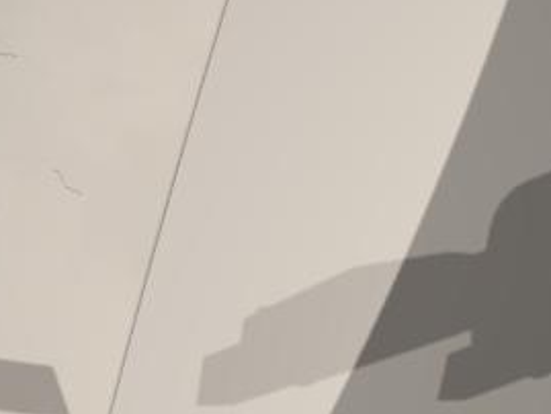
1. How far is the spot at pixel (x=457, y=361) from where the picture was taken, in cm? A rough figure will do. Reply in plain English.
It's roughly 20 cm from the lens.
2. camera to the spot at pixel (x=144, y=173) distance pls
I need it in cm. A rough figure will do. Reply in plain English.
That's 18 cm.
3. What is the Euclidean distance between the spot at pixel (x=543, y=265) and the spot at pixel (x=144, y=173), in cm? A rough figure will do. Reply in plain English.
About 13 cm apart.
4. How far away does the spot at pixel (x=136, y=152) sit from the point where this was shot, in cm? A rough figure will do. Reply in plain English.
It's roughly 18 cm from the lens.
